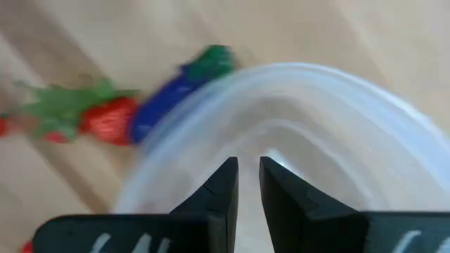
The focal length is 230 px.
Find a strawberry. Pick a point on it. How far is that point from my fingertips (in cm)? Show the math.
Where the fingertips would meet: at (252, 166), depth ≈ 10.9 cm
Strawberry: at (107, 119), depth ≈ 12.7 cm
Ahead = object depth - fingertip depth = 12.7 - 10.9 = 1.8 cm
Right of the fingertips ≈ -7.9 cm
Down from the fingertips ≈ -2.3 cm
Straight-line distance = sqrt(ahead^2 + right^2 + down^2) = sqrt(1.8^2 + (-7.9)^2 + (-2.3)^2) = 8.4 cm
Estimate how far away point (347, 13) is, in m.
0.123
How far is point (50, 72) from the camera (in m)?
0.157
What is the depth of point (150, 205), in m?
0.165
